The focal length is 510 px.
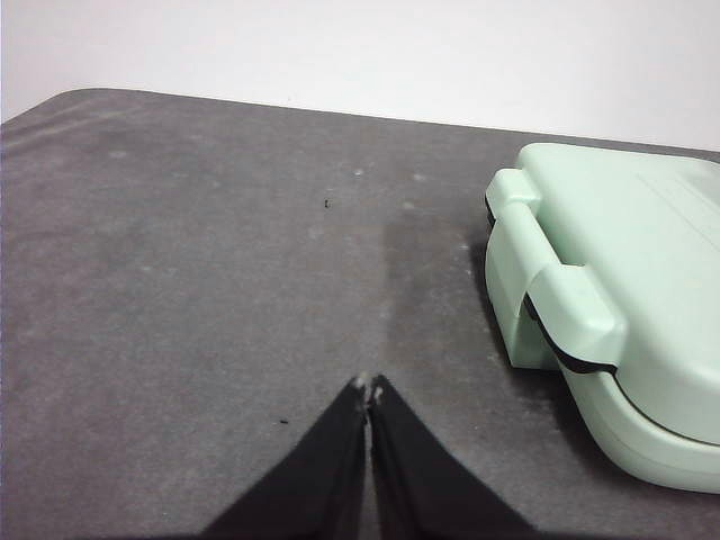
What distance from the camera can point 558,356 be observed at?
22.7 cm

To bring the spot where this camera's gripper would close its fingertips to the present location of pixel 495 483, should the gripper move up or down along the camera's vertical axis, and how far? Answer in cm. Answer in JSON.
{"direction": "down", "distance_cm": 6.8}

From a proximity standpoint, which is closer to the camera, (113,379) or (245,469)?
(245,469)

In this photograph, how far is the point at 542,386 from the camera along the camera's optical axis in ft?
0.954

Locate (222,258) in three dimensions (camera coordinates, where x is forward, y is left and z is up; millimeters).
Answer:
(366, 105, 9)

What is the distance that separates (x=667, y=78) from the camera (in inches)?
26.52

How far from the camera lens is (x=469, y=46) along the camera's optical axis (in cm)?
65.4

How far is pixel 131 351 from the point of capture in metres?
0.282

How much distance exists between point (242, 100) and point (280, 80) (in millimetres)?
59

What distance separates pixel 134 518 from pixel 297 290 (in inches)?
6.62

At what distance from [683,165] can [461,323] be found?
20.2cm

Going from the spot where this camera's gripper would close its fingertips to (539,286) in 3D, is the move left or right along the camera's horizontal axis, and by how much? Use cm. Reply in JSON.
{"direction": "right", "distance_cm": 8.3}

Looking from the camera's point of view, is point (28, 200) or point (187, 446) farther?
point (28, 200)

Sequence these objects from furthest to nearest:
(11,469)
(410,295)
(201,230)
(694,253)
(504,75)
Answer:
1. (504,75)
2. (201,230)
3. (410,295)
4. (694,253)
5. (11,469)

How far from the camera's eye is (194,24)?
0.632 m

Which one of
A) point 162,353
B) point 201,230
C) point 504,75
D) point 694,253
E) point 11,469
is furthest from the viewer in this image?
point 504,75

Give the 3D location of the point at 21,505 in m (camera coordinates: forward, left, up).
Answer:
(0.205, 0.139, -0.095)

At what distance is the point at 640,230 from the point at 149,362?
271 millimetres

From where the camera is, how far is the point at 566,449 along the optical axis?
256 mm

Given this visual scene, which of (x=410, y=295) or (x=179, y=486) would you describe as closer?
(x=179, y=486)

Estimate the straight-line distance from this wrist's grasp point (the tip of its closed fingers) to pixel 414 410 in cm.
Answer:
15.3

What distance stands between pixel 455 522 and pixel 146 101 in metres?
0.687

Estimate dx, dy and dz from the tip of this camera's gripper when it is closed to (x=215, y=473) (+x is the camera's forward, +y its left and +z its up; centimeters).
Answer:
(10.3, 6.8, -6.0)

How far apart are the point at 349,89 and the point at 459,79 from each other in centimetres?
14.6

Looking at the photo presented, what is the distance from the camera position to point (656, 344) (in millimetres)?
200

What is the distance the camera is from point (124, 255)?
357mm

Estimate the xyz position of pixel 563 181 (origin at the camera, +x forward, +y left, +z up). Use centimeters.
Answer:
(32.0, -12.1, 5.5)
